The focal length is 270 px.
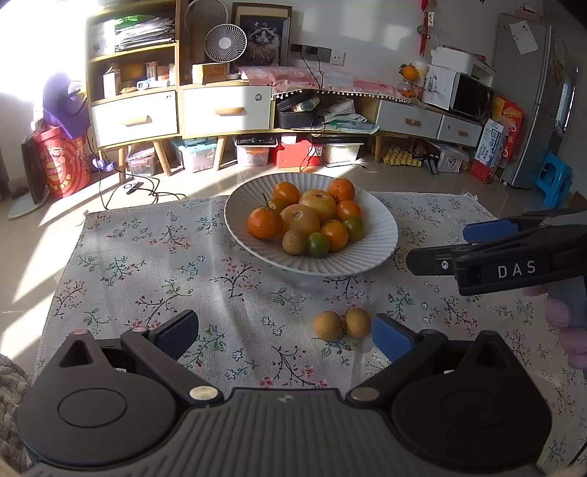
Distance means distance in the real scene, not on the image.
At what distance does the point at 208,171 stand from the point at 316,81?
0.625 meters

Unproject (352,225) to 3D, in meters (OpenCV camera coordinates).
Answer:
(0.078, -0.030, 0.312)

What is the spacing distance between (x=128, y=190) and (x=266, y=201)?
36.21 inches

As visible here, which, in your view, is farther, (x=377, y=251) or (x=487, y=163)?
(x=487, y=163)

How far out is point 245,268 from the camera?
28.4 centimetres

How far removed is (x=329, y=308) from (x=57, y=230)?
1.078 metres

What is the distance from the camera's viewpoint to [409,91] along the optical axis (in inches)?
49.56

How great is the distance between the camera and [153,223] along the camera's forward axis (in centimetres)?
33.3

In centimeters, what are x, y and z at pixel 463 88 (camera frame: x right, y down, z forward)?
(103.0, -93.9, 111.3)

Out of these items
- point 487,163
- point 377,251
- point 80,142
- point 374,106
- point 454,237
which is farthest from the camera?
point 487,163

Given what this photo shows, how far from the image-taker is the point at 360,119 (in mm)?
1168

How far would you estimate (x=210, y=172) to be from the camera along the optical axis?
3.803ft

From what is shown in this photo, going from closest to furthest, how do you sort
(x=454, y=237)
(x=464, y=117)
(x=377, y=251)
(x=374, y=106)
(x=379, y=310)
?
(x=379, y=310)
(x=377, y=251)
(x=454, y=237)
(x=374, y=106)
(x=464, y=117)

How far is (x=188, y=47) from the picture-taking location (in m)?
0.835

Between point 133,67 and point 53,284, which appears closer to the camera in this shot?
point 53,284

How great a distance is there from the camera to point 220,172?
116.8 centimetres

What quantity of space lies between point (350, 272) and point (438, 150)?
1.601 metres

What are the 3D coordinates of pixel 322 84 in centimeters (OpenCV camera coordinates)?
(16.3, -71.8, 101.9)

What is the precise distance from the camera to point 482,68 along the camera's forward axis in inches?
40.30

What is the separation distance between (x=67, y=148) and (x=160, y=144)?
45.6cm

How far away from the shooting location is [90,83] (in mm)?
707

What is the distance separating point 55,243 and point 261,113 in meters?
0.965

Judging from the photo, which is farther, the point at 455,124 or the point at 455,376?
the point at 455,124
